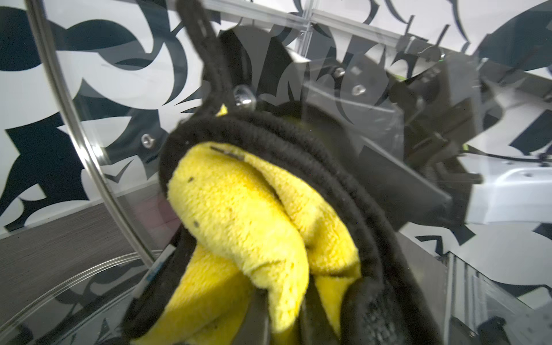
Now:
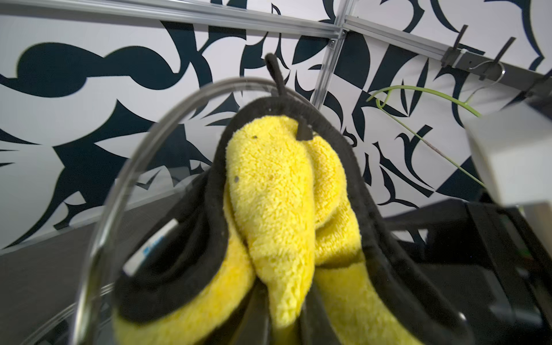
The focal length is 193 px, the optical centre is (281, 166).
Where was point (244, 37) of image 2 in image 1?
[218, 21]
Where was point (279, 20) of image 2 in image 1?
[251, 6]
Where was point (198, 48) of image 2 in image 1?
[172, 29]
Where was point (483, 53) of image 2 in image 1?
[427, 40]
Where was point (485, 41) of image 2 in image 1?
[428, 30]
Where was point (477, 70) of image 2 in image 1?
[423, 54]
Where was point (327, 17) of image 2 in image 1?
[295, 10]
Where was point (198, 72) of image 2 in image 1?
[172, 55]
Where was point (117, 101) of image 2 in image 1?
[83, 80]
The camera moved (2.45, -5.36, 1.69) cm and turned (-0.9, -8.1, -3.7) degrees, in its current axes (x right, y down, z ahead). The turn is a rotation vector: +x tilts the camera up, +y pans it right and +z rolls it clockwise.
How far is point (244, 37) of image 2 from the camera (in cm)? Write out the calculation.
In image 1: (218, 21)
Lens distortion: small, but non-square pixels can throw off triangulation
Depth: about 45.9 cm
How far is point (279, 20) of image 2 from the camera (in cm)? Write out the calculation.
In image 1: (251, 6)
Lens distortion: small, but non-square pixels can throw off triangulation
Depth: about 45.9 cm
